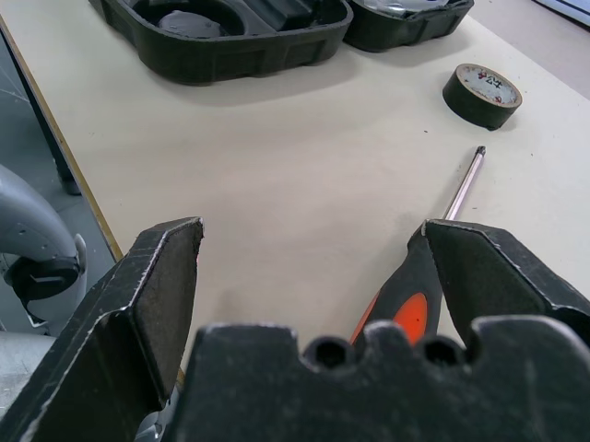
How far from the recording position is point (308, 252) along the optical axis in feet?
0.471

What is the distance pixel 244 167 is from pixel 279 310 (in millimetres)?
68

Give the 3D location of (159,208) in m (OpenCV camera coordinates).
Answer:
(-0.051, -0.004, 0.138)

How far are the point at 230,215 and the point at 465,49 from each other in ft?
0.857

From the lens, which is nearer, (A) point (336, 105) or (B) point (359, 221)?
(B) point (359, 221)

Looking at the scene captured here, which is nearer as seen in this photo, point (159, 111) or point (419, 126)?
point (159, 111)

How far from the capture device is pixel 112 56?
185 mm

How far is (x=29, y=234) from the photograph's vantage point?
1.376ft

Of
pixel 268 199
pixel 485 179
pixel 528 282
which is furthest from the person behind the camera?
pixel 485 179

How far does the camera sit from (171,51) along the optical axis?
0.170 metres

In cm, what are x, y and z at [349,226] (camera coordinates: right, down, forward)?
(2.5, 0.4, 15.7)

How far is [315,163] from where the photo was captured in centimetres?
17.7

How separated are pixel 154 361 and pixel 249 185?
0.102 m

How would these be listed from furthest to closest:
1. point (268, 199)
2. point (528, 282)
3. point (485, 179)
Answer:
point (485, 179) > point (268, 199) > point (528, 282)

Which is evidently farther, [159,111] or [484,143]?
[484,143]

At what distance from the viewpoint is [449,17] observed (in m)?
0.281

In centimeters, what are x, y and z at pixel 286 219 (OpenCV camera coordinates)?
(-0.3, 0.1, 15.1)

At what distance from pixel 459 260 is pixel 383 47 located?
8.45 inches

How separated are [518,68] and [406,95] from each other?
139 mm

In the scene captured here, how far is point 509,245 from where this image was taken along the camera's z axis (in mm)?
72

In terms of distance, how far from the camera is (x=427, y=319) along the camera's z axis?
12.1 centimetres

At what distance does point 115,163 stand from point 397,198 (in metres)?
0.126

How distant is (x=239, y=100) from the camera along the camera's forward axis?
0.618ft
